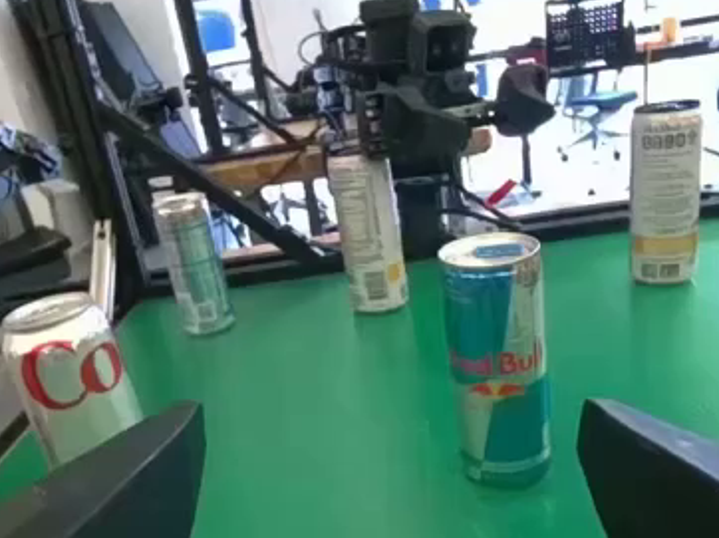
With the silver Diet Coke can at x=60, y=348 as the reference, the blue Red Bull can at x=493, y=265 lies to the right in the picture.
Looking at the image, the silver Diet Coke can at x=60, y=348 is positioned relative to the blue Red Bull can at x=493, y=265 in this vertical direction: down.
